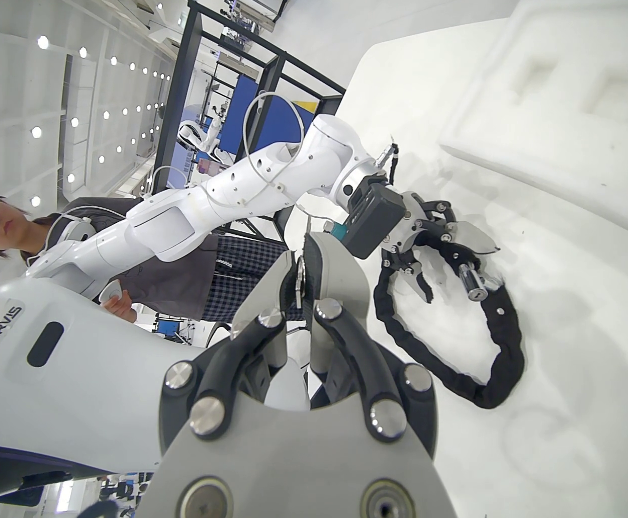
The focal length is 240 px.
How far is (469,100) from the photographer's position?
0.30 metres

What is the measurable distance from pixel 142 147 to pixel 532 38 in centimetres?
777.1

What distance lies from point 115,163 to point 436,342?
7611 mm

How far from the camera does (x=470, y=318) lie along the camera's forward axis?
0.30 m

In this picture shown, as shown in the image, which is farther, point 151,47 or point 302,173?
point 151,47

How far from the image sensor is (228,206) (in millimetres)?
365

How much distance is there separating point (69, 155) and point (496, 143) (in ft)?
22.98

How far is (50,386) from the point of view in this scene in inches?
10.74

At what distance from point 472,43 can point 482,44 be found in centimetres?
2.2

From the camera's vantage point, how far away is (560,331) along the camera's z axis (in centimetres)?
22.3

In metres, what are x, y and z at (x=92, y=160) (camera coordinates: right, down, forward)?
(-5.018, -2.221, 4.925)

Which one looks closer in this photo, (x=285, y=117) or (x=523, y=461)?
(x=523, y=461)

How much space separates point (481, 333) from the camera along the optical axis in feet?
0.93

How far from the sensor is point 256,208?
0.37m

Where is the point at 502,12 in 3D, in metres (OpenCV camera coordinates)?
(0.795, -1.026, 0.862)

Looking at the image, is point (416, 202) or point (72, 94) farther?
point (72, 94)

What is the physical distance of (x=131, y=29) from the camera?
4.44 m

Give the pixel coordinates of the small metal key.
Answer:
(298,281)
